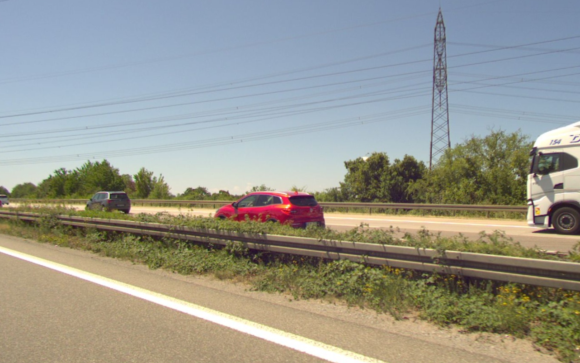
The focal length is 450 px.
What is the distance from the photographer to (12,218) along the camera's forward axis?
68.1ft

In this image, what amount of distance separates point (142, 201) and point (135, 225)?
2057cm

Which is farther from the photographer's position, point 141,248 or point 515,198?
point 515,198

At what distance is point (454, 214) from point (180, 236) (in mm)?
19210

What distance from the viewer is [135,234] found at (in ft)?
42.3

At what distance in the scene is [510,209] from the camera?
2253 centimetres

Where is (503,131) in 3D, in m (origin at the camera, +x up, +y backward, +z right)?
(4.26, -38.23, 18.80)

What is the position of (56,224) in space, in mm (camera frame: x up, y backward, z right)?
(-1494, -16909, -8299)

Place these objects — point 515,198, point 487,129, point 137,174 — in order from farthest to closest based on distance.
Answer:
1. point 137,174
2. point 487,129
3. point 515,198

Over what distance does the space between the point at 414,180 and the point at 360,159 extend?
5.28m

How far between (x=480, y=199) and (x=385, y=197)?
691cm

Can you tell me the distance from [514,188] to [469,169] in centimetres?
316

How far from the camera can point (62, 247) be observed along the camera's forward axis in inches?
532

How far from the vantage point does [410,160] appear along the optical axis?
32024 millimetres

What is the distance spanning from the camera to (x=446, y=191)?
30.8 m

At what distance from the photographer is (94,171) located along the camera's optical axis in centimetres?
8046

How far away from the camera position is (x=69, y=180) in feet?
260

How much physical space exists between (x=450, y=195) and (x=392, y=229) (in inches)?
908

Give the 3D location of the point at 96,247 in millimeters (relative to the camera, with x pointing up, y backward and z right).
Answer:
(-1717, -12589, -5167)

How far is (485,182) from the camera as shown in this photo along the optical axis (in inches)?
1113

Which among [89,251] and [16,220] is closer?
[89,251]

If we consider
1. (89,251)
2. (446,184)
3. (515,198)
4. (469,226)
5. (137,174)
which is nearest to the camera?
(89,251)

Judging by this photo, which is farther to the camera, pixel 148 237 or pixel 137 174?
pixel 137 174
